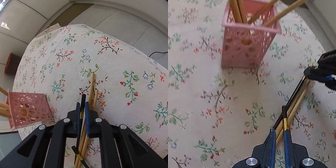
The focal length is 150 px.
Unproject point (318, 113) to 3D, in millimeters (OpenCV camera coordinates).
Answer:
(126, 56, 256)

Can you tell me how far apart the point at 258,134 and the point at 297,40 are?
0.25 meters

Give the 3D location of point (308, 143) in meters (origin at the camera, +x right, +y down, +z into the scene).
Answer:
(0.096, 0.104, 0.223)

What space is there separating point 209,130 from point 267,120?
93 mm

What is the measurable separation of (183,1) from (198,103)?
0.28 m

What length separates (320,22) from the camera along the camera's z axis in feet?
2.98

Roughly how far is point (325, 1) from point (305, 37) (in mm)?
710

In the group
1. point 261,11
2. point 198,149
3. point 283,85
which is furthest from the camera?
point 283,85

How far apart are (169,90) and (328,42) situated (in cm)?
94.2

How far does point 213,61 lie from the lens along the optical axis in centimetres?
25.5

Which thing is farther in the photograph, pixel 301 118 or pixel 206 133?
pixel 301 118

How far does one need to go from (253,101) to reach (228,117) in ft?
0.16

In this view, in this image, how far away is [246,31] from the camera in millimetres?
180

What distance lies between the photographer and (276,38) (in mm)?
323

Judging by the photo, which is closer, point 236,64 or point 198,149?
point 198,149

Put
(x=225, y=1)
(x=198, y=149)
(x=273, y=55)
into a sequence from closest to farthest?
(x=198, y=149) → (x=273, y=55) → (x=225, y=1)

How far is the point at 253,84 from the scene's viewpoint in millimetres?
253

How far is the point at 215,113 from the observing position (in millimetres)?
214

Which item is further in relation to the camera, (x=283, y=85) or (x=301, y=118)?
(x=283, y=85)

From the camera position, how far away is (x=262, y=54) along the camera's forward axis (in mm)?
230

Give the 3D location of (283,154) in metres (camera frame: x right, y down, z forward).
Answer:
(0.046, 0.111, 0.206)

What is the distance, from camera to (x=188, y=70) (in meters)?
0.23

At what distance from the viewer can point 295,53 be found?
316mm
